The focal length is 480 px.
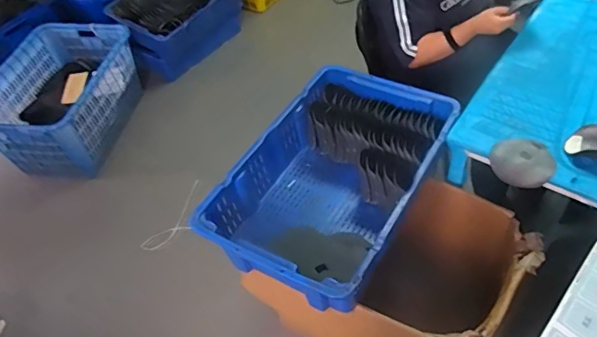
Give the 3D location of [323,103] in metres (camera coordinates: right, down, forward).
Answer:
(0.074, -0.187, 1.403)

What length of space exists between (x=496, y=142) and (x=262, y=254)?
660 millimetres

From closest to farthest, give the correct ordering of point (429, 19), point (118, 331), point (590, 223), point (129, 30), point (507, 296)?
point (507, 296) → point (429, 19) → point (590, 223) → point (118, 331) → point (129, 30)

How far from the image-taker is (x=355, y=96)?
1427 mm

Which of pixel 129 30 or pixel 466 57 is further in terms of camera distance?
pixel 129 30

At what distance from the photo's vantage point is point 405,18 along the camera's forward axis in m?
1.52

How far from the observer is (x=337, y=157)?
4.539 feet

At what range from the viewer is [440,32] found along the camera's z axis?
1537 millimetres

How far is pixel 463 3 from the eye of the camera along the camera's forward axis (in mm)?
1589

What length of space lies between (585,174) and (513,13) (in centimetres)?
56.1

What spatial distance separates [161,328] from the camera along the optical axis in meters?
2.16

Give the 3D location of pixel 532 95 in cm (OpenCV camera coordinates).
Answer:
(65.8, -20.4, 131.6)

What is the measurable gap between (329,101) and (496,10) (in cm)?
56.9

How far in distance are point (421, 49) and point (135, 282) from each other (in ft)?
5.28

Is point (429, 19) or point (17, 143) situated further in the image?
point (17, 143)

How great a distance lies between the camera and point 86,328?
213.3 cm

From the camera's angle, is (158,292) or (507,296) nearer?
(507,296)

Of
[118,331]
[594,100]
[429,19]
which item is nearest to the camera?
[594,100]

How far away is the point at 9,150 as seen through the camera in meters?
2.41

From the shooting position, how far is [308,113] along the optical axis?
4.593 ft

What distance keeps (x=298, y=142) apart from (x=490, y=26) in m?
0.68

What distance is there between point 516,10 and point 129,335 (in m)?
2.00

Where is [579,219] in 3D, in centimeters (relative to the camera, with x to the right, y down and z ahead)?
(106.7, 19.4, 174.7)
